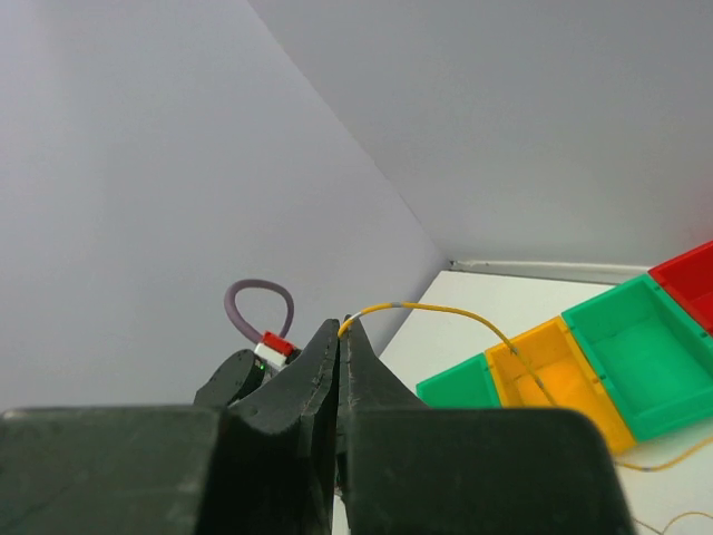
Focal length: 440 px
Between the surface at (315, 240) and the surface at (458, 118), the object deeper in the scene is the surface at (315, 240).
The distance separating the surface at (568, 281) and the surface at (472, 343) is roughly nineteen centimetres.
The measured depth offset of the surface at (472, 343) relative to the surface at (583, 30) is thirty-one centimetres.
